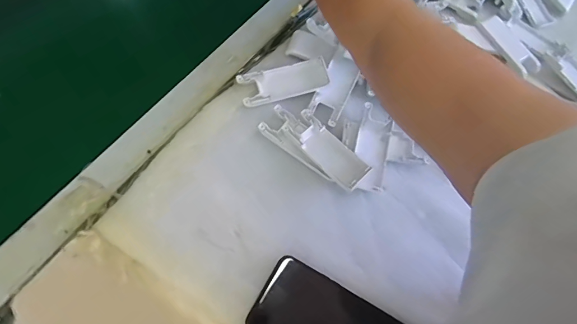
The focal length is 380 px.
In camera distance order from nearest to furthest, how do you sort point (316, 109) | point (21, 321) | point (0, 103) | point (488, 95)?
point (488, 95) < point (21, 321) < point (316, 109) < point (0, 103)

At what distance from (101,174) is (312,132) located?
22.5 cm

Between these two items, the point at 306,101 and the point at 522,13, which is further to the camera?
the point at 522,13

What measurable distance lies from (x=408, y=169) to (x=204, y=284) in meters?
0.253

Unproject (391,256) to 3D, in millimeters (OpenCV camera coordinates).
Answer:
(108, 99, 394)

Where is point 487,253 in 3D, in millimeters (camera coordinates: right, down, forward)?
(127, 59, 240)

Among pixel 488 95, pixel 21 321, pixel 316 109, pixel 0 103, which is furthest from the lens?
pixel 0 103

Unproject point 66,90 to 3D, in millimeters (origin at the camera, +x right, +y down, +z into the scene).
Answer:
(-322, -105, 561)

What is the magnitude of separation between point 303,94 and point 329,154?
0.081 metres

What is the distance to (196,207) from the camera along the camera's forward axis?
0.386m

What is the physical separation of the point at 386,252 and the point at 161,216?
0.764 feet

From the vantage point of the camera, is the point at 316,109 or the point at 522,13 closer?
the point at 316,109

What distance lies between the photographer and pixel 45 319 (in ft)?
1.096

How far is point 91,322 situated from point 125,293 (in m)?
0.035

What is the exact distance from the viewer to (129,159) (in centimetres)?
40.3

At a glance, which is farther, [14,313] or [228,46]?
[228,46]

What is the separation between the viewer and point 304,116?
1.422 ft

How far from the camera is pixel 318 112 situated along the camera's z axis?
1.461 feet

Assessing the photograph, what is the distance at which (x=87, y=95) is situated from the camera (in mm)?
567

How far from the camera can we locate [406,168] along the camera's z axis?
0.434m

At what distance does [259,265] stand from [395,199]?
0.167 m

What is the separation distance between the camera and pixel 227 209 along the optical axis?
1.280 feet

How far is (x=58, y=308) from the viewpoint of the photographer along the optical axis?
33.9cm
